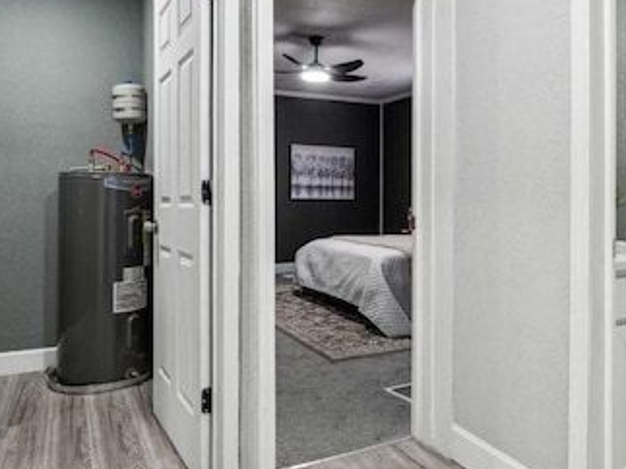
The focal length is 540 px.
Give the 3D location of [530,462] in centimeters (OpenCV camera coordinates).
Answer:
(76, 79, 190)

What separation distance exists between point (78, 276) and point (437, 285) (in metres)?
2.01

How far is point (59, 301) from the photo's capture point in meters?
3.23

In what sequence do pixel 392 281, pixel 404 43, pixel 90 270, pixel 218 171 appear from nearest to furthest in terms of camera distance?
pixel 218 171 < pixel 90 270 < pixel 392 281 < pixel 404 43

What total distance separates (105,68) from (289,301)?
9.28 feet

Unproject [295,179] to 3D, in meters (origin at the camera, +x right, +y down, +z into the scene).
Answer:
(-0.23, -0.78, 7.47)

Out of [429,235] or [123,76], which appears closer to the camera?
[429,235]

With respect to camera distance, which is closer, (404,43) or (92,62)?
(92,62)

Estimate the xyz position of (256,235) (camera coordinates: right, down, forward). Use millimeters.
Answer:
(-186, -1, 1817)

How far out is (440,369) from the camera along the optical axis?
234cm

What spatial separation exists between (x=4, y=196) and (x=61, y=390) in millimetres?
1235

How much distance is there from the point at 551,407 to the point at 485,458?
432 millimetres

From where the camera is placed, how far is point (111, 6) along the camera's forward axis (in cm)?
354

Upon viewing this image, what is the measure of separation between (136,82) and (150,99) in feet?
0.92

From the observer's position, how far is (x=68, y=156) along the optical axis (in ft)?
11.6

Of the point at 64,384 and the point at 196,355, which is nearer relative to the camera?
the point at 196,355

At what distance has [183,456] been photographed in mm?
2251

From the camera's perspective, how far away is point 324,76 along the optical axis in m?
5.31

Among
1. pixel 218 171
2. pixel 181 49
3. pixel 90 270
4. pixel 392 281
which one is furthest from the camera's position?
pixel 392 281

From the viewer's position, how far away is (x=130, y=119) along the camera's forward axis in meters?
3.38

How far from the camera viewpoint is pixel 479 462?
83.7 inches

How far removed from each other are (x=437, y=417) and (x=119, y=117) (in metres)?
2.55

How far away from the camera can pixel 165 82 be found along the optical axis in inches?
101
